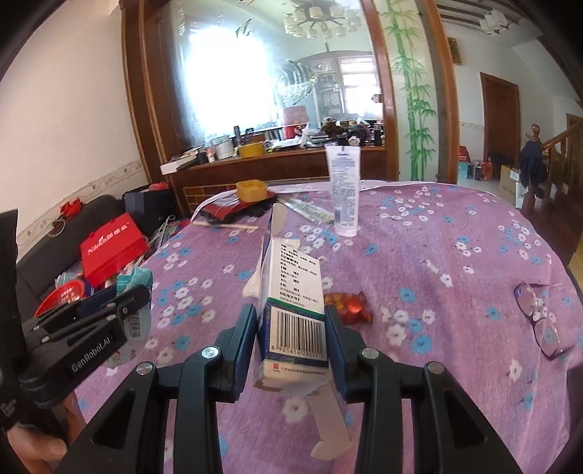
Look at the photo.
Operator: Looking at this photo, would you say the small crumpled red candy wrapper near 346,306 is nearer to the camera than the white lotion tube near 344,190?
A: Yes
B: No
Robot: A
Operator: Please tell me whether the point at 223,264 or the point at 438,106 is farther from the camera.
A: the point at 438,106
B: the point at 223,264
Robot: A
Operator: How far back from the lens is the point at 369,304?
A: 43.6 centimeters
B: 24.5 centimeters
Robot: B
Operator: Depth check: is the point at 151,261 in front of the point at 344,290 from the camera's point of view?
A: No
B: Yes
Robot: A
Operator: The point at 281,171 and the point at 440,212: which of them is farther from the lens?
A: the point at 281,171
B: the point at 440,212
Robot: A
Operator: How far is the point at 344,290 to the small crumpled red candy wrapper near 346,306?
A: 3.8 centimeters
B: 7.9 centimeters
C: 5.5 centimeters
Robot: C
Operator: Compute the norm of the vector from the white lotion tube near 344,190 to the point at 223,264.
A: 12.1 centimeters
B: 34.8 centimeters
C: 24.4 centimeters
D: 17.2 centimeters
Robot: C
